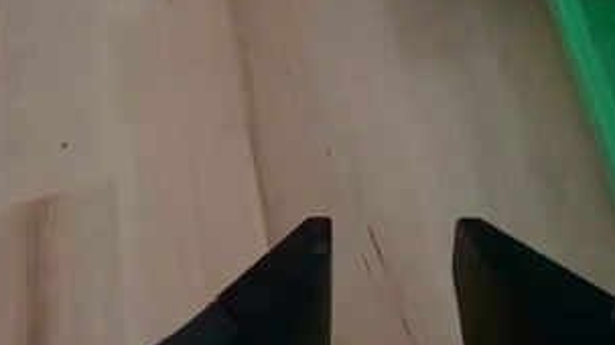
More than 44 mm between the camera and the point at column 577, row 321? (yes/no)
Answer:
yes
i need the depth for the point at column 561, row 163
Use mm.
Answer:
187 mm, roughly.
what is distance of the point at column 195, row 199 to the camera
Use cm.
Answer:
That's 21.1 cm.
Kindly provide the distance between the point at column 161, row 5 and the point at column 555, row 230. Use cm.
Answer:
My estimate is 16.0 cm.
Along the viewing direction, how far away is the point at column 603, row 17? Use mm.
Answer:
Around 198 mm.
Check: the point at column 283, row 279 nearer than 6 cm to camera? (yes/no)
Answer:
no
